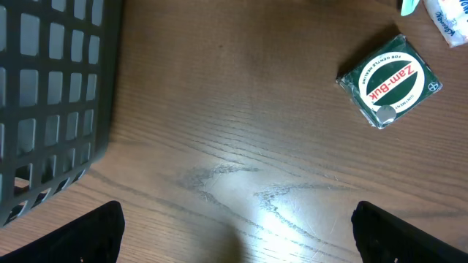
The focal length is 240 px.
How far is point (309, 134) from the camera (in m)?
0.259
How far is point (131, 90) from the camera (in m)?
0.287
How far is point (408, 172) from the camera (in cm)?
24.8
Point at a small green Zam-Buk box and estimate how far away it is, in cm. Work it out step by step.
Location: (392, 81)
Opposite edges: (370, 55), (409, 110)
Size in pixels = √((409 - 370)² + (110 - 55)²) = 67 px
Actual size ≈ 6.2 cm
Depth = focal length × actual size / size in pixels = 240 × 6.2 / 67 = 22.2 cm
